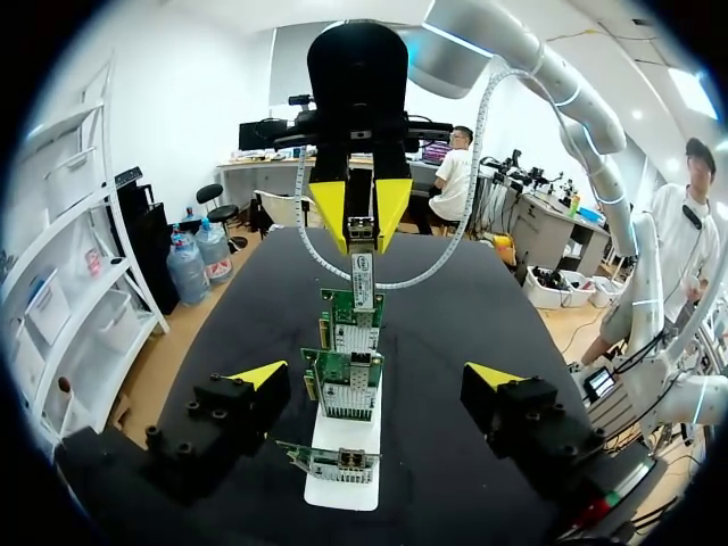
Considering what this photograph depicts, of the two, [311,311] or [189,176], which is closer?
[311,311]

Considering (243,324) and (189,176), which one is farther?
(189,176)

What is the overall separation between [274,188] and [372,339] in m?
3.18

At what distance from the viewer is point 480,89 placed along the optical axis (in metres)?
2.02

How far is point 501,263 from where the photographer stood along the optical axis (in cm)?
62.6

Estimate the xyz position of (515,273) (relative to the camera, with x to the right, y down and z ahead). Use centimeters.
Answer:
(124.7, -4.2, 186.4)

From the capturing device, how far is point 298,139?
15.4 centimetres

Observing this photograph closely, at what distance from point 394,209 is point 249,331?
0.34m

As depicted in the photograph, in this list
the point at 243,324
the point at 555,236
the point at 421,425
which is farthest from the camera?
the point at 555,236

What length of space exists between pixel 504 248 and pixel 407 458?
1702 millimetres

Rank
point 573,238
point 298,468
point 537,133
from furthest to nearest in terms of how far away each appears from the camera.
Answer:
point 537,133 > point 573,238 > point 298,468

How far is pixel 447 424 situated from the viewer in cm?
25.9

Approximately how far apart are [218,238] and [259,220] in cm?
34.0

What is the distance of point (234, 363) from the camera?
301mm

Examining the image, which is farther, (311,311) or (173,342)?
(173,342)

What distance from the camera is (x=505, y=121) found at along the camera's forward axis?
2.21 m

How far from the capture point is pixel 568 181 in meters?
2.00

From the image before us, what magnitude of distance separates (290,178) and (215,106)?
1411 millimetres

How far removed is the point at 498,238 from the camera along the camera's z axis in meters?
1.63

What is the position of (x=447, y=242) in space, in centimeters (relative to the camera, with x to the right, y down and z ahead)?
(21.8, -10.7, 69.4)

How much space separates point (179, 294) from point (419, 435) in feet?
5.88

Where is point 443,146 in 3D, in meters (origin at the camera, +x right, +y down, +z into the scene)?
(0.765, -1.489, 2.329)

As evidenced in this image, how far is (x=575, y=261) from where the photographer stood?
5.784 ft
